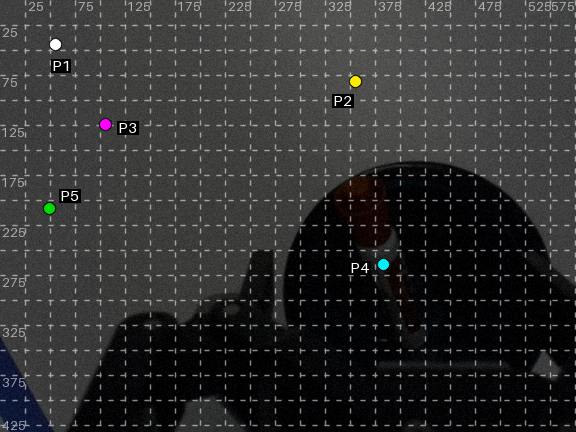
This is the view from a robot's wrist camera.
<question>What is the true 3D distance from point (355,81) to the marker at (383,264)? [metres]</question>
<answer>0.135</answer>
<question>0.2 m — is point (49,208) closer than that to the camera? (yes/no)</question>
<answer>No</answer>
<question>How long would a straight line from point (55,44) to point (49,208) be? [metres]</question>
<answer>0.102</answer>
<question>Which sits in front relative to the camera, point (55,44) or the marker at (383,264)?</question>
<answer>marker at (383,264)</answer>
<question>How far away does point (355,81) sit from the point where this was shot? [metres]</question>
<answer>0.265</answer>
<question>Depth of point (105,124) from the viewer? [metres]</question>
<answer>0.276</answer>
